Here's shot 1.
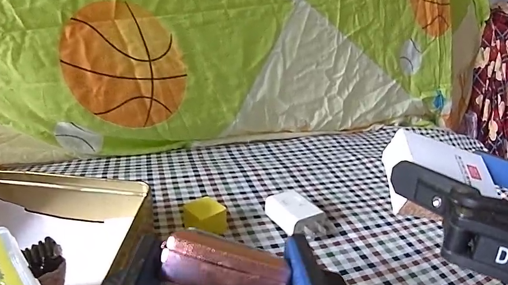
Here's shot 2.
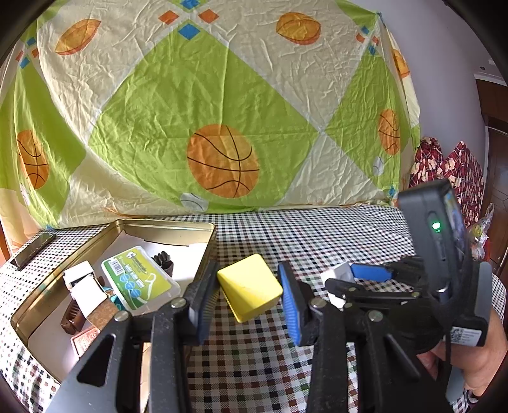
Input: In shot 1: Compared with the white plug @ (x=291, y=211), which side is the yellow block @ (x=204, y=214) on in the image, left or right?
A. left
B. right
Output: A. left
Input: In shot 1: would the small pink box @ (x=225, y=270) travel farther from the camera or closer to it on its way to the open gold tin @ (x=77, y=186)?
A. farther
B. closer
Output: A. farther
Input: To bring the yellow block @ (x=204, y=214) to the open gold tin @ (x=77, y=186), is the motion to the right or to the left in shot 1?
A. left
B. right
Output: A. left
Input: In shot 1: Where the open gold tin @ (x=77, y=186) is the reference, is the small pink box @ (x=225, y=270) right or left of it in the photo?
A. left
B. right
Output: B. right
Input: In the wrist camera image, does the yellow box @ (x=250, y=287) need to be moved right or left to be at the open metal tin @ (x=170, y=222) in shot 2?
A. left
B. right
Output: A. left
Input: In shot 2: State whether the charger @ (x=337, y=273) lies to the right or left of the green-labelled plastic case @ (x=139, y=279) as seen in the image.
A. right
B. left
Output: A. right
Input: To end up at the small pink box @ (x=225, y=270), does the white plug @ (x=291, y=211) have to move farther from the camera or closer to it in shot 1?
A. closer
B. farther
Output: A. closer
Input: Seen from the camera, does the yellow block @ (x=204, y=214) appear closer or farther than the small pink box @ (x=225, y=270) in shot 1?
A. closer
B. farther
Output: B. farther
